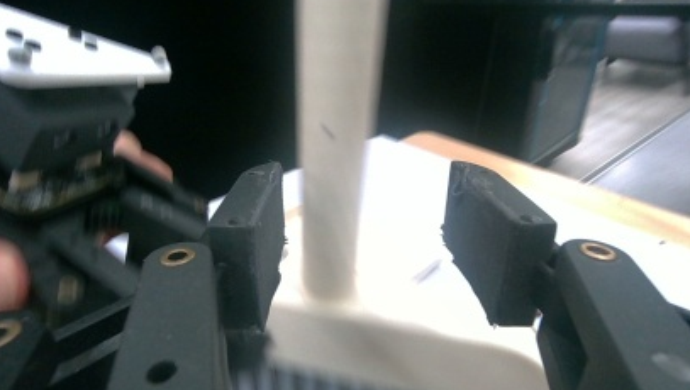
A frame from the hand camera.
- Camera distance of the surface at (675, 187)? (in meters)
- around 1.7 metres
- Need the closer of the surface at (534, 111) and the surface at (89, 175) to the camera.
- the surface at (89, 175)
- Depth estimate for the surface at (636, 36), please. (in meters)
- around 2.4 metres
